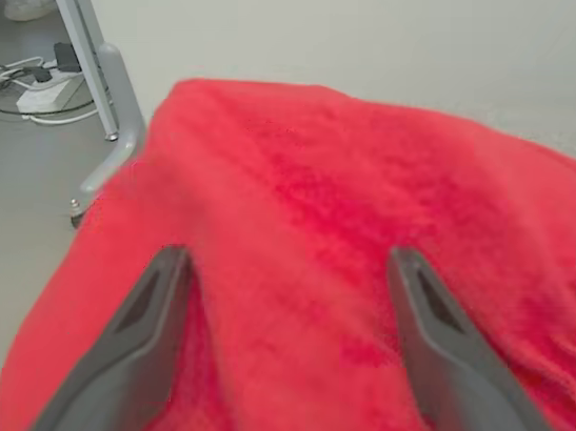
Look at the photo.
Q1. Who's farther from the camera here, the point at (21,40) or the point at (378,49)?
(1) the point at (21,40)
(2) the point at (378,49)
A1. (1)

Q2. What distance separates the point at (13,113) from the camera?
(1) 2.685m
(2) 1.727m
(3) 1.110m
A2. (3)

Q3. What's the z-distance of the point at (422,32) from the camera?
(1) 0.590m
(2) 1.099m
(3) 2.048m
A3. (1)

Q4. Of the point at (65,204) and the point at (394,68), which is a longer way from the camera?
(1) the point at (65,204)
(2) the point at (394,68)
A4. (1)

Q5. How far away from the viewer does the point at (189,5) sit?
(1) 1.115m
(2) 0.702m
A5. (2)

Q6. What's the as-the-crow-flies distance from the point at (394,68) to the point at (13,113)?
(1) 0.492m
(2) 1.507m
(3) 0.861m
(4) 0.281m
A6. (3)

